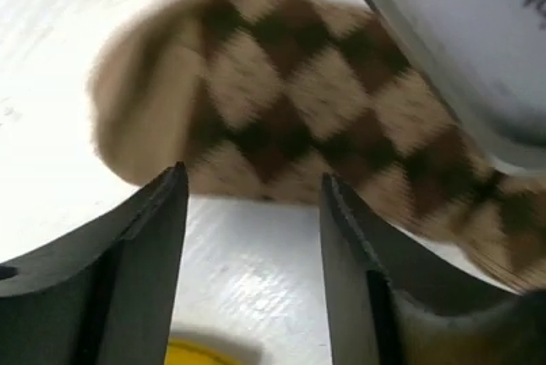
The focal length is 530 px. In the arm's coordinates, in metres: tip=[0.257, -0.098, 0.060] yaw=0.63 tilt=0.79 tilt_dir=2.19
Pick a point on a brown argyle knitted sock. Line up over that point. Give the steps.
Brown argyle knitted sock: at (267, 87)
Spot straight below the gripper: (253, 159)
Gap right in the picture ≈ 0.004 m
Gap up in the picture ≈ 0.026 m
Picture right, in the arm's axes = (cos(yaw), sin(yaw)) = (cos(0.63), sin(0.63)) = (0.808, 0.589)
Picture up, in the arm's axes = (-sin(yaw), cos(yaw)) = (-0.589, 0.808)
Move = gap right × picture right + gap up × picture up = 0.004 × (0.808, 0.589) + 0.026 × (-0.589, 0.808) = (-0.012, 0.023) m
Goal = tip + move = (0.257, -0.098) + (-0.012, 0.023) = (0.245, -0.075) m
Length of the move = √((-0.012)² + 0.023²) = 0.026 m
Lined up before the move (within 0.02 m)? 0.026 ≥ 0.02, so no
